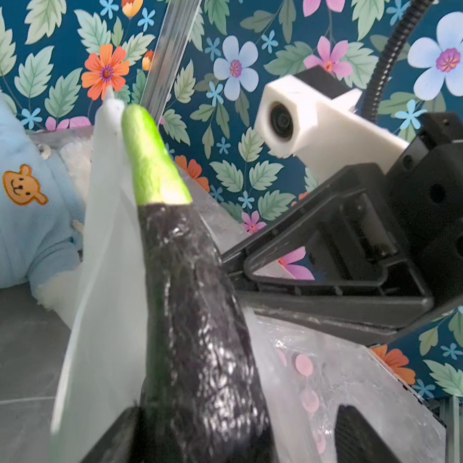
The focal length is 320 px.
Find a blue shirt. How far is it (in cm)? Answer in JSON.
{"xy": [32, 192], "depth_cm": 28.6}
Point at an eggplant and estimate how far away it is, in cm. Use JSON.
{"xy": [205, 425], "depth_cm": 7.1}
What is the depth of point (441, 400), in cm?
55.9
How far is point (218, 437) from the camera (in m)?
0.071
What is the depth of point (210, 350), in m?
0.077
